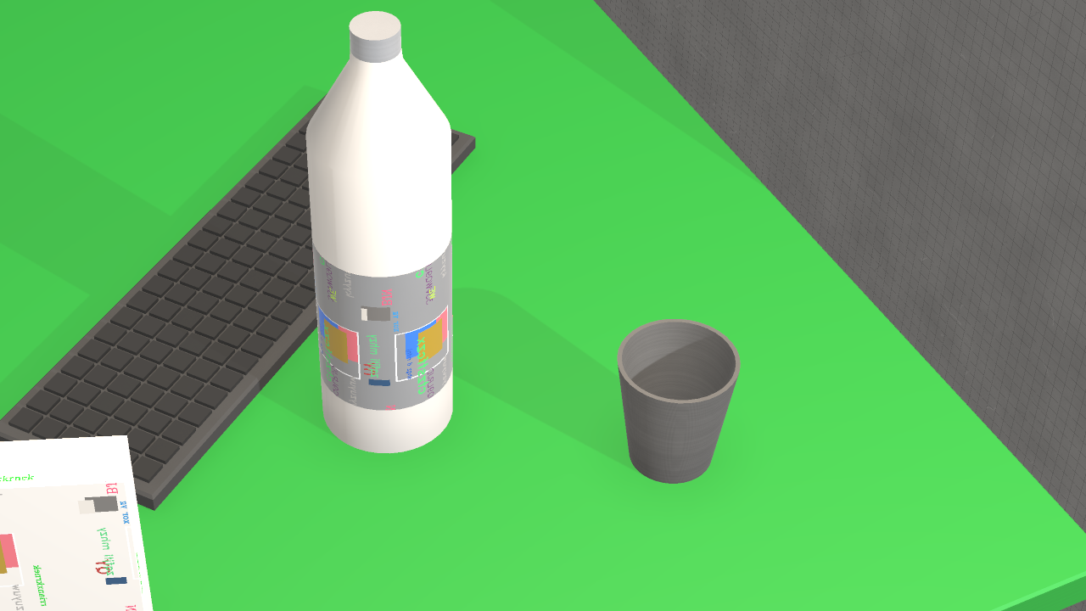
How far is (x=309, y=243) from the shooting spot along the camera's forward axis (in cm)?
156.9

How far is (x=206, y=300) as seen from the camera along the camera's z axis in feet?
4.99

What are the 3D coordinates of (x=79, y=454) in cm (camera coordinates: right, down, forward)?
(-25.6, 8.2, 119.8)

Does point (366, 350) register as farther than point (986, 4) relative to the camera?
No

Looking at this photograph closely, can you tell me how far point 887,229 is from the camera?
67.84 inches

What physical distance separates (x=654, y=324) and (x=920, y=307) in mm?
378

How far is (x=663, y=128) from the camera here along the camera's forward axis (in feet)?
5.61

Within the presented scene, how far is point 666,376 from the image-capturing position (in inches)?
56.57

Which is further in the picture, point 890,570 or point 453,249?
point 453,249

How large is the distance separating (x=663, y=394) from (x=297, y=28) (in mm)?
540

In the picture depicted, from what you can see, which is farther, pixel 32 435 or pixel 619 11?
pixel 619 11

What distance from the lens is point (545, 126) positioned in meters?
1.71

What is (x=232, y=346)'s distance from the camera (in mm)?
1488

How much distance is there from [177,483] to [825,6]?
653 millimetres

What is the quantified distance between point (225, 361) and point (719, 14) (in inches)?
24.19

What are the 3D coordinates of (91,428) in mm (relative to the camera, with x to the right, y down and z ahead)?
(-297, 81, 1424)

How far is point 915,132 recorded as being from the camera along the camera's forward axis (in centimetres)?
164.5

